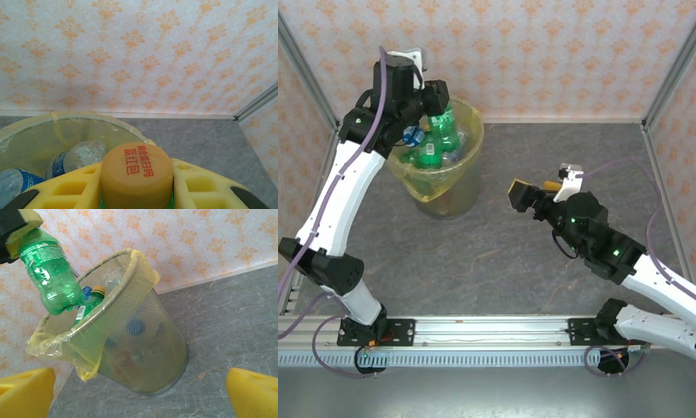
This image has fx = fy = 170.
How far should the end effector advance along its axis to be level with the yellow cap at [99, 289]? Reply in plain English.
The gripper's remaining advance to be level with the yellow cap at [99, 289] is 30.1 centimeters.
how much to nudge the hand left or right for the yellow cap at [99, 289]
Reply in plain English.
The off-center distance of the yellow cap at [99, 289] from the gripper centerline is 9.4 centimeters left.
